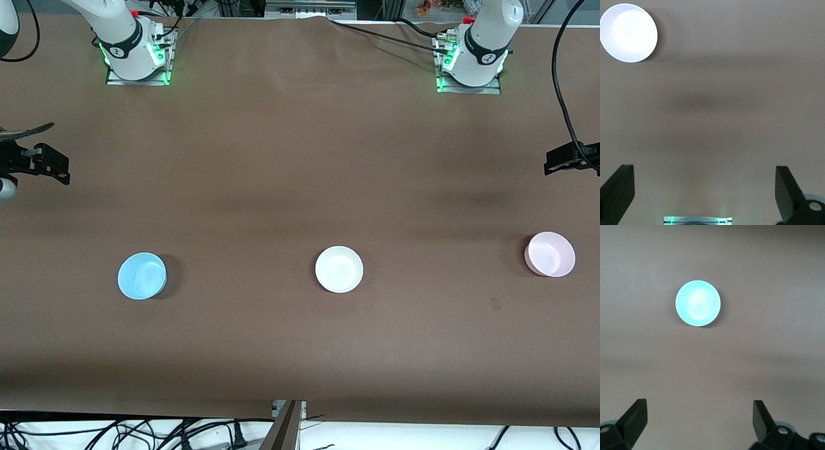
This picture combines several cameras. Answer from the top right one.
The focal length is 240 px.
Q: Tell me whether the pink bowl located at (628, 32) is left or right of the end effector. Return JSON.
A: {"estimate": "left"}
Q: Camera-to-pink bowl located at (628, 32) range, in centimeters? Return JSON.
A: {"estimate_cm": 52.1}
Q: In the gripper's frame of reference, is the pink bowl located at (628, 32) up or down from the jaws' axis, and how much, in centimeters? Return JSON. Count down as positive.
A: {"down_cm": -13.3}
